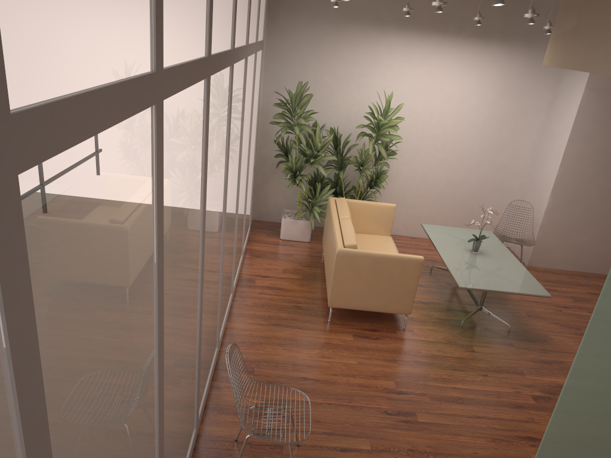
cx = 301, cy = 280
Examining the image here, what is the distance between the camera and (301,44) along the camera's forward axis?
689cm

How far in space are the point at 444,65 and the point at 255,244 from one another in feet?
11.3

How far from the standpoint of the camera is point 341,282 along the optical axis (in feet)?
17.1

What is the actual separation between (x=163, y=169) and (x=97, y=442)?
98 cm

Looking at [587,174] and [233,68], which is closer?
[233,68]

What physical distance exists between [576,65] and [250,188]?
158 inches

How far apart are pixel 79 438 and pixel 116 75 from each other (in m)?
0.92

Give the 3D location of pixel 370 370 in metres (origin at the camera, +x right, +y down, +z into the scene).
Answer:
(0.61, 0.81, 4.69)

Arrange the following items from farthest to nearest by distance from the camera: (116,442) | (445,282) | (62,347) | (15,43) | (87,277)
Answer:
(445,282), (116,442), (87,277), (62,347), (15,43)

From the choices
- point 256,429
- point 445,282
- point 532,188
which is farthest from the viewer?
point 532,188

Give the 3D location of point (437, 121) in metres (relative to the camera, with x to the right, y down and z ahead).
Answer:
(1.89, -2.20, 7.30)

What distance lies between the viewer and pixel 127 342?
1.68 metres

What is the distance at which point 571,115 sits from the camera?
667 cm

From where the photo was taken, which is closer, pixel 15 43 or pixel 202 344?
pixel 15 43

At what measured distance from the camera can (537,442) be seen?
4063mm

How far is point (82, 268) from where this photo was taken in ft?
4.04

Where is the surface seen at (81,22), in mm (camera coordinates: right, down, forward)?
(-455, -533, 1090)

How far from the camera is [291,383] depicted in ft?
14.4

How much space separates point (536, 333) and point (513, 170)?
2930 mm

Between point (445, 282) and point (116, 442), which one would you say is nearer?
point (116, 442)

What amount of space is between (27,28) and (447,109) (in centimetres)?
708

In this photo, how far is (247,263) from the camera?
6.48 metres

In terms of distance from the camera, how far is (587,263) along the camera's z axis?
7.45 metres
